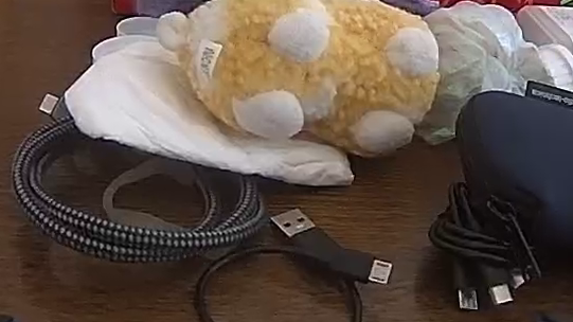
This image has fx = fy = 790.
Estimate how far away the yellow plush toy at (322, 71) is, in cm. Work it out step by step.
Real span ≈ 10.8 cm
Edge pixels: (161, 47), (440, 90)
Span in the image = sqrt((440 - 161)^2 + (90 - 47)^2) = 282 px
Depth = focal length * real span / span in the image = 790 * 10.8 / 282 = 30.3 cm
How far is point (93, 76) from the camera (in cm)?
27.2
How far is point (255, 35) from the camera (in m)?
0.27
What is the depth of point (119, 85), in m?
0.27
